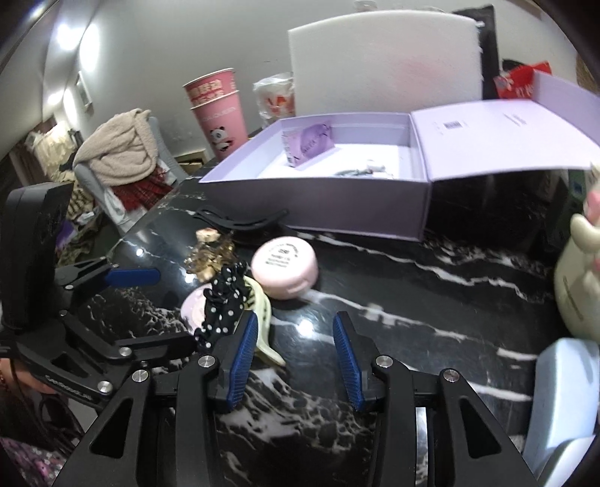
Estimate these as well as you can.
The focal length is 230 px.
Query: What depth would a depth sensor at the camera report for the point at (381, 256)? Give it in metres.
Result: 0.176
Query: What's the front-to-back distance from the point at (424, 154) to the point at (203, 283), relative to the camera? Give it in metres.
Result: 0.039
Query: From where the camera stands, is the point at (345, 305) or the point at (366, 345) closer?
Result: point at (366, 345)
